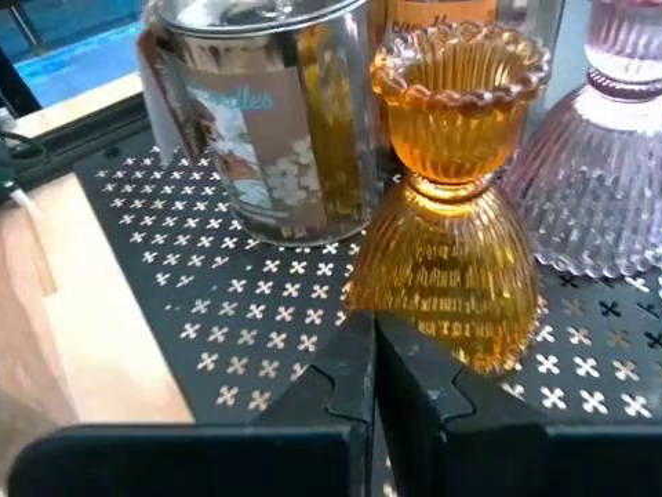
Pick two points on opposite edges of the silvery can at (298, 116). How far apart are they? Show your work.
True span: about 6.1 cm
Endpoints: (200, 125), (375, 110)
Span in the image = sqrt((375 - 200)^2 + (125 - 110)^2) = 176 px
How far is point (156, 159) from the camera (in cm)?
24.2
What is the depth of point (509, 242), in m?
0.118
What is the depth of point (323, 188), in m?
0.166
